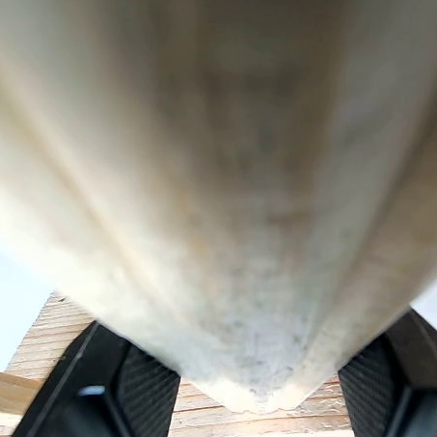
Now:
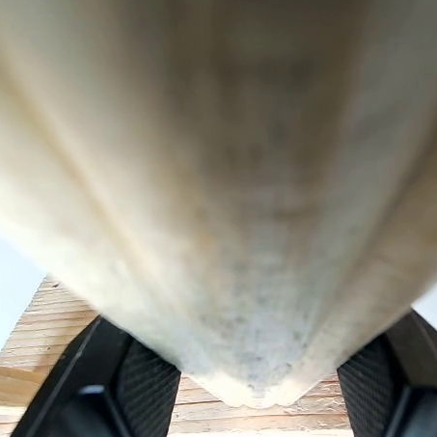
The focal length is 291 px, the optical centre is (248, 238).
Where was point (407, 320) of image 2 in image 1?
on the gripper
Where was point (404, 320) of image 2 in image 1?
on the gripper
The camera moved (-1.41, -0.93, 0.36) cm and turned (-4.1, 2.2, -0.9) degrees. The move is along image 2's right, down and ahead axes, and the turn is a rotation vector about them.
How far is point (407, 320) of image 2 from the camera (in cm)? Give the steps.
Same point in image 1: it moves with the camera, so can't triangulate
Depth ≈ 6.3 cm
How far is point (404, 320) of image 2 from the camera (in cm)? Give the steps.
Same point in image 1: it moves with the camera, so can't triangulate
Depth ≈ 6.3 cm
